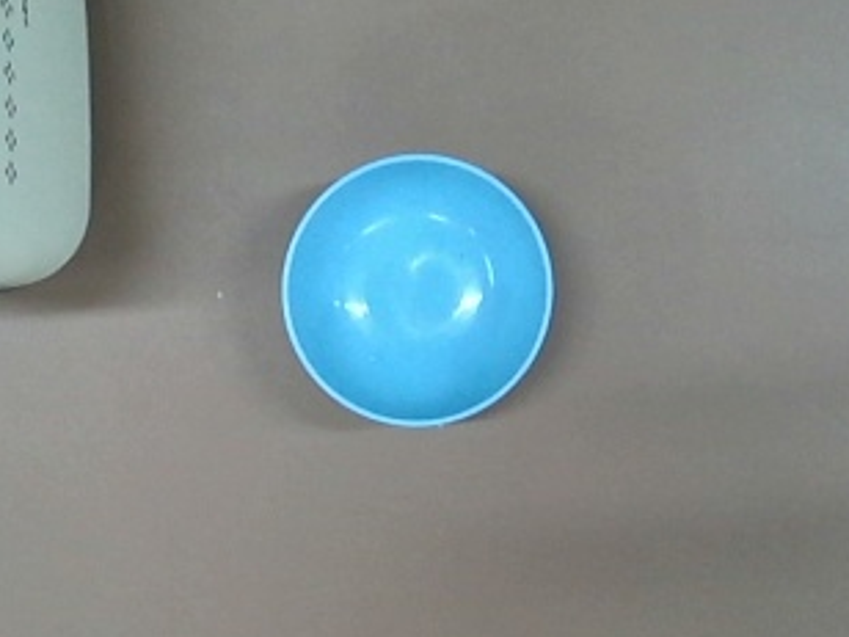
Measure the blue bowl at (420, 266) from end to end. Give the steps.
True size ~ 13.7 cm
Edge pixels: (322, 386), (513, 194)
Size in pixels = sqrt((513 - 322)**2 + (386 - 194)**2) = 271 px
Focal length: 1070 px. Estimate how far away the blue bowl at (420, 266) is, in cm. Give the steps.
Depth = focal length * true size / size in pixels = 1070 * 13.7 / 271 = 54.1 cm
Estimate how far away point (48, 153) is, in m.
0.480
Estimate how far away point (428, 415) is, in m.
0.560
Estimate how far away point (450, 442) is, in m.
0.595
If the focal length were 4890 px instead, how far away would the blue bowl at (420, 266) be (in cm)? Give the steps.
Depth = focal length * true size / size in pixels = 4890 * 13.7 / 271 = 247.2 cm
